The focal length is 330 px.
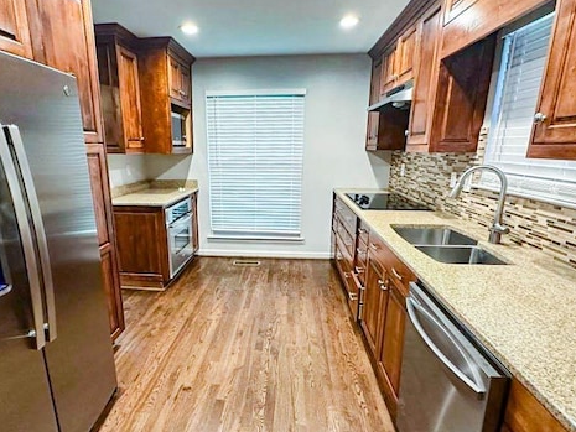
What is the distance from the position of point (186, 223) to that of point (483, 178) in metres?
2.99

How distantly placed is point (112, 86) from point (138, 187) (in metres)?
1.29

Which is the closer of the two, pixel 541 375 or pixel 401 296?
pixel 541 375

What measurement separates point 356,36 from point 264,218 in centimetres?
227

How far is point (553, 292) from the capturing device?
131 cm

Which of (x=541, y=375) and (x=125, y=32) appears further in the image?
(x=125, y=32)

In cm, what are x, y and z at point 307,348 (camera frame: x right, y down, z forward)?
(14, 99, 245)

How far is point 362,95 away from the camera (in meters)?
4.15

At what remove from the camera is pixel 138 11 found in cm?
263

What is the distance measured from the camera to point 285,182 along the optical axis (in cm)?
435

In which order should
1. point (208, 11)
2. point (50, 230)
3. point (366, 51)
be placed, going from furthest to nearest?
point (366, 51)
point (208, 11)
point (50, 230)

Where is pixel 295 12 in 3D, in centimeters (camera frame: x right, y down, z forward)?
(4, -160, 275)

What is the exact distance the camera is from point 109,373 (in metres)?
1.73

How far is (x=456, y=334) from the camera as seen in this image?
1.12 m

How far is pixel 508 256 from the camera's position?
1712 millimetres

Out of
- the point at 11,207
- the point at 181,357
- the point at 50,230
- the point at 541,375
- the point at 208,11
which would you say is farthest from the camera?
the point at 208,11

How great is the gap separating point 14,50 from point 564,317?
235 centimetres

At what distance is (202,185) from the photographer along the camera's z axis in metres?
4.35

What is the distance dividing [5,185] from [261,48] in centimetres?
326

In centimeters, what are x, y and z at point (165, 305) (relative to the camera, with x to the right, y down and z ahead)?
(-118, 85, 303)

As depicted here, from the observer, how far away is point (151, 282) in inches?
131

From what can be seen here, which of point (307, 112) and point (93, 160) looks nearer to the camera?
point (93, 160)

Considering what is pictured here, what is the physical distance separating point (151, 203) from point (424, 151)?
240 centimetres
